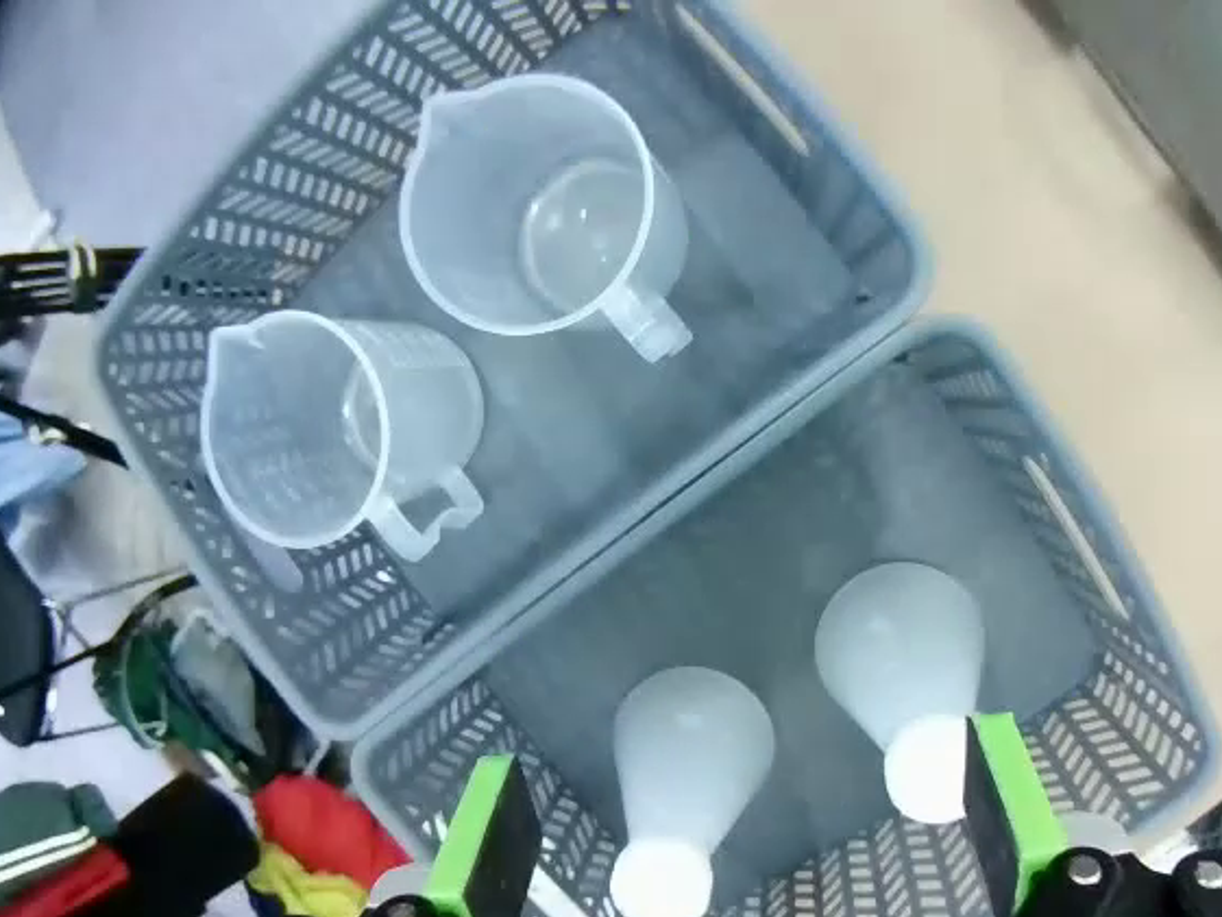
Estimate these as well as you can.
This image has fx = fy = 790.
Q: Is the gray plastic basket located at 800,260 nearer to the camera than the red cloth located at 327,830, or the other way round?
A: The gray plastic basket
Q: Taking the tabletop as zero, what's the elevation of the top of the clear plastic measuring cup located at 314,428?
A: Approximately 126 mm
